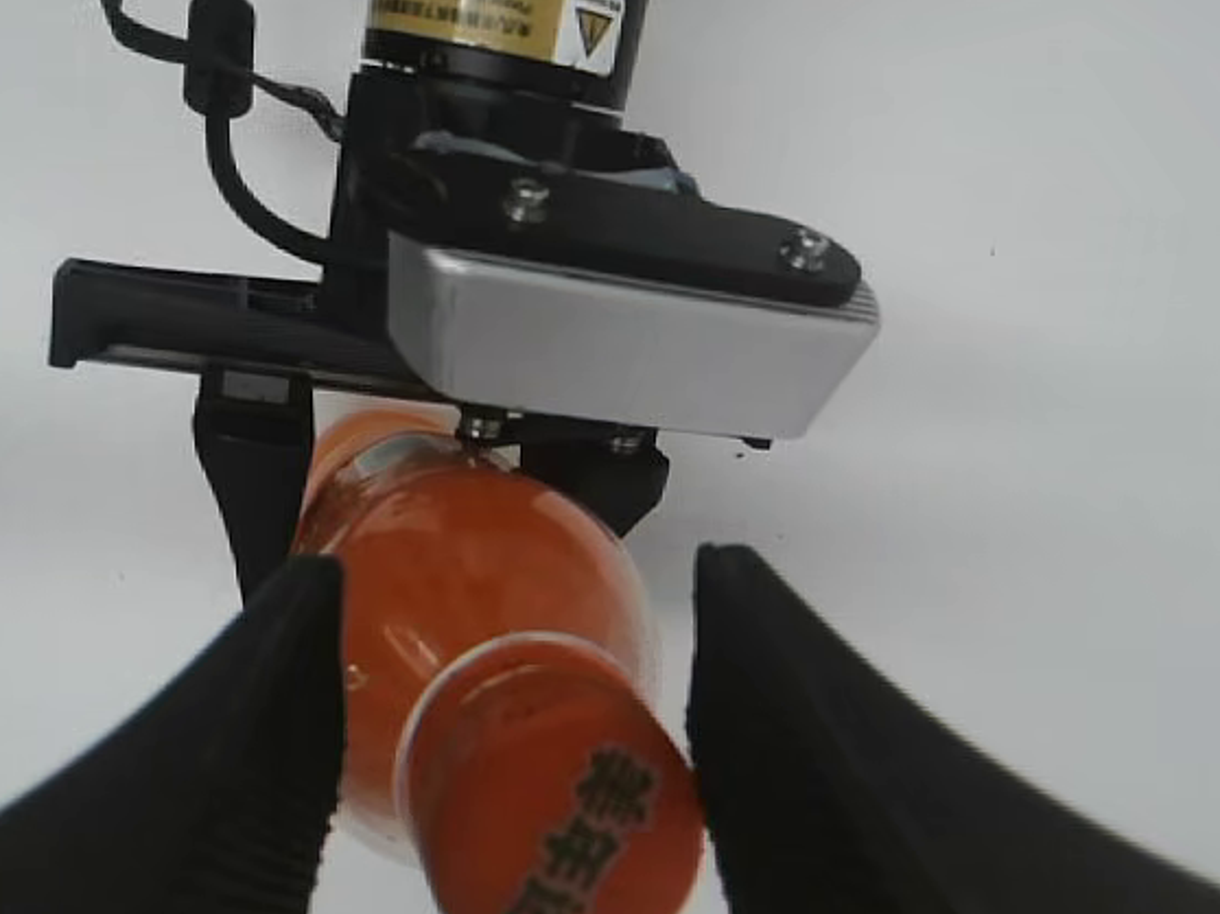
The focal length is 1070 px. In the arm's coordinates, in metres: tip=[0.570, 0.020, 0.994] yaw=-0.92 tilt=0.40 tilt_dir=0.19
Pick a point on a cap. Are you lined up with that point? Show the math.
Cap: at (582, 851)
Going straight down, the gripper lands at: (521, 635)
Error right in the picture ≈ 0.003 m
Error up in the picture ≈ -0.017 m
Picture right, in the arm's axes = (cos(yaw), sin(yaw)) = (cos(-0.92), sin(-0.92)) = (0.606, -0.796)
Picture up, in the arm's axes = (-sin(yaw), cos(yaw)) = (0.796, 0.606)
Move = error right · picture right + error up · picture up = 0.003 · (0.606, -0.796) + (-0.017) · (0.796, 0.606) = (-0.012, -0.013) m
New position = tip + move = (0.570, 0.020) + (-0.012, -0.013) = (0.558, 0.007) m
Length of the move = √((-0.012)² + (-0.013)²) = 0.018 m
Lined up (within 0.02 m)? 0.018 < 0.02, so yes
